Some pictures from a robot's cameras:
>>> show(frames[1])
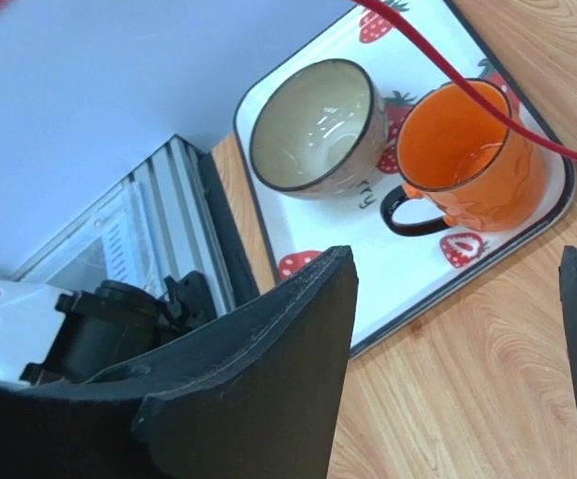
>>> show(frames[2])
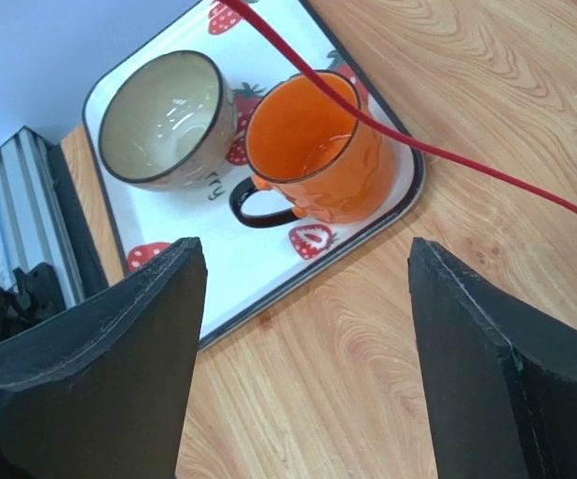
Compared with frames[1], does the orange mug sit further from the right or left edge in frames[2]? right
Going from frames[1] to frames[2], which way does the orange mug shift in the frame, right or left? left
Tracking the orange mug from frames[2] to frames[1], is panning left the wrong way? yes
